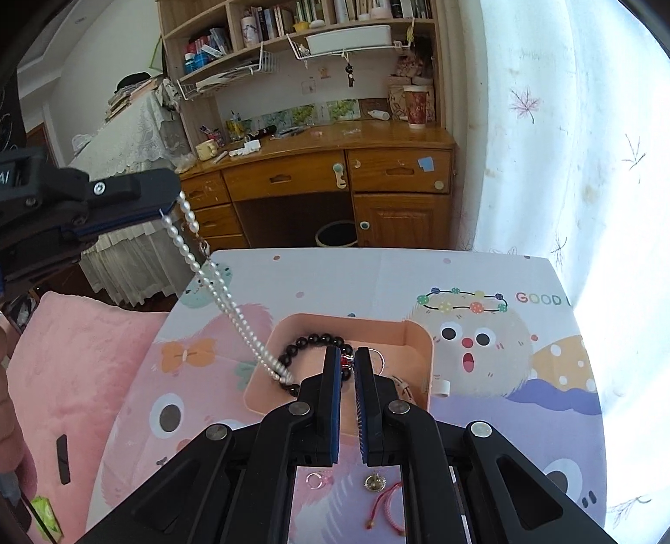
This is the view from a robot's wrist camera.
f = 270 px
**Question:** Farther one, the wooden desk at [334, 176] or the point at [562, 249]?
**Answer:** It's the wooden desk at [334, 176].

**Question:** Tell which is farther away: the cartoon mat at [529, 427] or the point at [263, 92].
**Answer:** The point at [263, 92], I'd say.

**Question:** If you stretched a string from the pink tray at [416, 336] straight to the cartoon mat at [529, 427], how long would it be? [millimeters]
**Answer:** 171 millimeters

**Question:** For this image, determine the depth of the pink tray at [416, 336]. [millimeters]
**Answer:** I'd estimate 274 millimeters.

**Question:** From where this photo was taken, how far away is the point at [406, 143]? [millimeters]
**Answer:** Somewhere near 731 millimeters.

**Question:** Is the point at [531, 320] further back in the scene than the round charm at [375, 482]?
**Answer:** Yes

